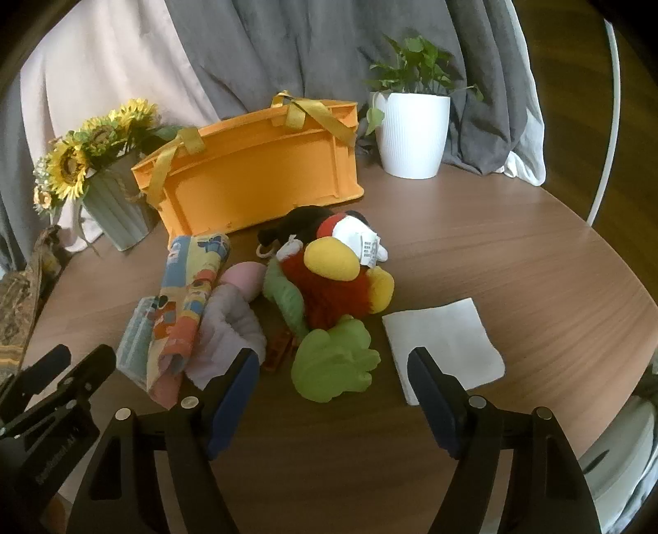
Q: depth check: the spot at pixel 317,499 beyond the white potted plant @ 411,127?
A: no
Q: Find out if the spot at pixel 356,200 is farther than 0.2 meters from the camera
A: yes
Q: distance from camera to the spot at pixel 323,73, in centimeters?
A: 34.5 centimeters
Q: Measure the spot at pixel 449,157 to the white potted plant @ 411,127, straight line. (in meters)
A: 0.173 meters
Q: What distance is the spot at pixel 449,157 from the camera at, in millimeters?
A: 445 millimeters
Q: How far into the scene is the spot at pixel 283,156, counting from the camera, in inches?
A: 10.8 inches
